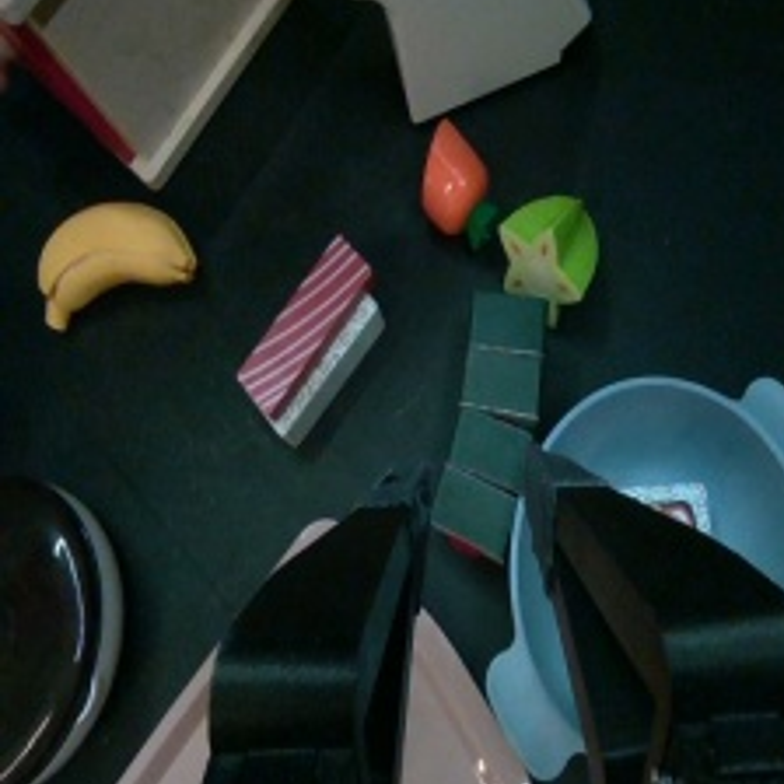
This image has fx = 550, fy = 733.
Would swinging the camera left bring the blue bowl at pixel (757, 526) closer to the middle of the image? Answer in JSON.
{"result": "no"}

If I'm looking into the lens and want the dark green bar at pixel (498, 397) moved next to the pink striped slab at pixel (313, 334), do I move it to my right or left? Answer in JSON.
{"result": "right"}

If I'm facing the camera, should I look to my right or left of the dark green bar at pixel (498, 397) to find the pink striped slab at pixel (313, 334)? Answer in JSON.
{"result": "right"}

